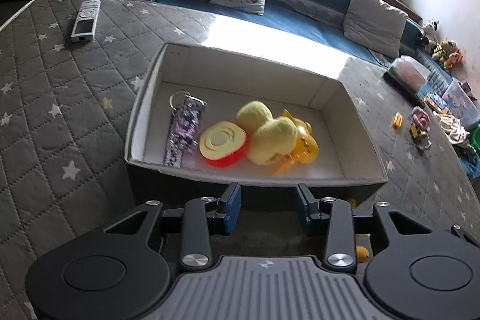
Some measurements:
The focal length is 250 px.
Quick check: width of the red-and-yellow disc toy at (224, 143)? 5.2 cm
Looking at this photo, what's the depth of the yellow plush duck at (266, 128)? 27.0 cm
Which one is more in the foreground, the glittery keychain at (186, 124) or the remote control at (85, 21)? The glittery keychain
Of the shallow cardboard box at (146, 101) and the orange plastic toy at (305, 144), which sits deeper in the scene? The orange plastic toy
